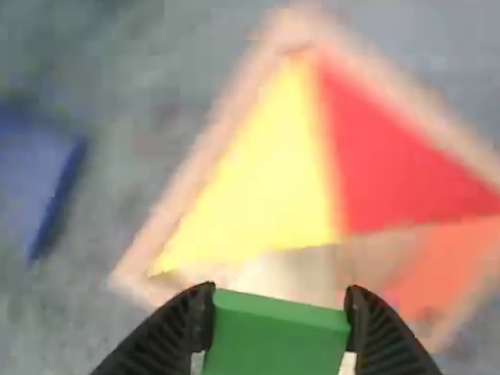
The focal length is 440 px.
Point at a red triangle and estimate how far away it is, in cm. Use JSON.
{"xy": [398, 181], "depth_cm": 16.8}
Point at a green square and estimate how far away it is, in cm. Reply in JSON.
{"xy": [272, 360], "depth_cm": 12.5}
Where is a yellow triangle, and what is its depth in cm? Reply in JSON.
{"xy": [266, 201], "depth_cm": 16.4}
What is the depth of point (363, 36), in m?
0.166
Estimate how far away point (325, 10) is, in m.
0.163
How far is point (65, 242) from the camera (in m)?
0.165
